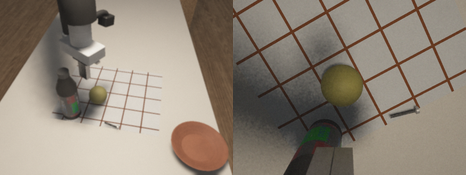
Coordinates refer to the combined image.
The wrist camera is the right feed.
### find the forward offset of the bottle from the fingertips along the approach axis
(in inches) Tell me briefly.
2.4 in from the fingertips.

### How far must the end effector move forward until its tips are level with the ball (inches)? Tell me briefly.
Close to 2.8 in.

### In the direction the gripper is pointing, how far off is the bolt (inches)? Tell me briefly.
4.7 in from the fingertips.

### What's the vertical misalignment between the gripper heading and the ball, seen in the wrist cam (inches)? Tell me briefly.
Move 1.8 in up.

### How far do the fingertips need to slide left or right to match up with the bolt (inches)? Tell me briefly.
3.9 in right, approximately.

